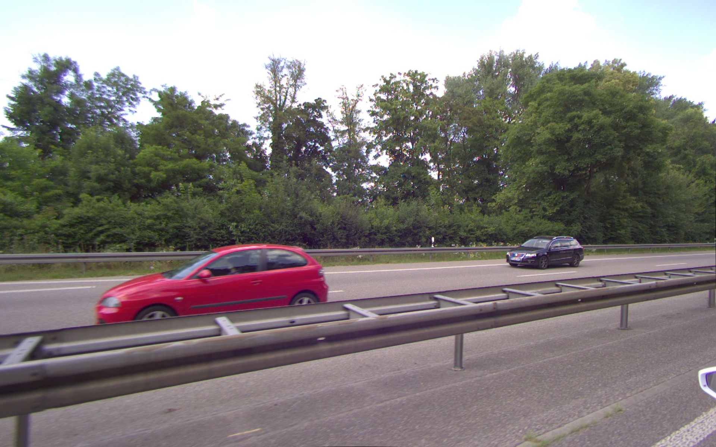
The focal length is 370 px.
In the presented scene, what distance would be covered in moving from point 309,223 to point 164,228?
7.11 metres

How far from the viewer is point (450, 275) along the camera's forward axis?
13.7m

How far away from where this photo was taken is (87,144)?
2611 centimetres

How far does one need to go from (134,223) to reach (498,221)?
22.4 meters

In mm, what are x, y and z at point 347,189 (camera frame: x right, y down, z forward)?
(-1506, -3892, 40853)

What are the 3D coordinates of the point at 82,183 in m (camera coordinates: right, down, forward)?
(-18.34, -2.70, 24.17)

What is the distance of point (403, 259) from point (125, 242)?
12.8m

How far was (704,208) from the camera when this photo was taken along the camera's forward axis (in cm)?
4436

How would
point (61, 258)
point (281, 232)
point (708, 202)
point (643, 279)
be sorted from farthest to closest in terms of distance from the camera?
point (708, 202) → point (281, 232) → point (61, 258) → point (643, 279)

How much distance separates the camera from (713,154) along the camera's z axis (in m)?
48.3

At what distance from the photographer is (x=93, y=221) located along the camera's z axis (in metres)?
14.8

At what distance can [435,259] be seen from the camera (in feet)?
65.6

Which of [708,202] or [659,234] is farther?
[708,202]

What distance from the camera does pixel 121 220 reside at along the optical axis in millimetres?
15346

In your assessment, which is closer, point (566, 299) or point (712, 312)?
point (566, 299)

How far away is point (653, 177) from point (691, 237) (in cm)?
1075

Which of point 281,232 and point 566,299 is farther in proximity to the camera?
point 281,232

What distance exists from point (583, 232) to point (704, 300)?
2653 centimetres

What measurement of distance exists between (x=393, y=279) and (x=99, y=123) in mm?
33418

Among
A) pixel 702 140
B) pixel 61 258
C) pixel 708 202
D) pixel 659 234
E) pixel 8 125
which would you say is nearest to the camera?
pixel 61 258

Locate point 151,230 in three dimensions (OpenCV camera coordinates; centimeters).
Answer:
(-887, 18, 1557)

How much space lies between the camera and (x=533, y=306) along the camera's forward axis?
466 centimetres

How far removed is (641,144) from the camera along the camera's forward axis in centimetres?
2857
